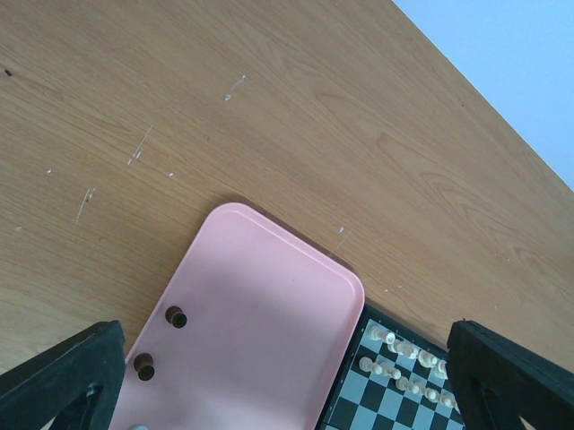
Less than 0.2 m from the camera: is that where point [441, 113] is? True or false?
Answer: false
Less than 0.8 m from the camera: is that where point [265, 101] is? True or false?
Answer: true
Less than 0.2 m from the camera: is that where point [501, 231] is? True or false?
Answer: false
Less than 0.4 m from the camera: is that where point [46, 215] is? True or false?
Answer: true
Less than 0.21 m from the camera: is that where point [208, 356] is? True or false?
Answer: false
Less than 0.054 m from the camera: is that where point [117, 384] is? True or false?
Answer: false
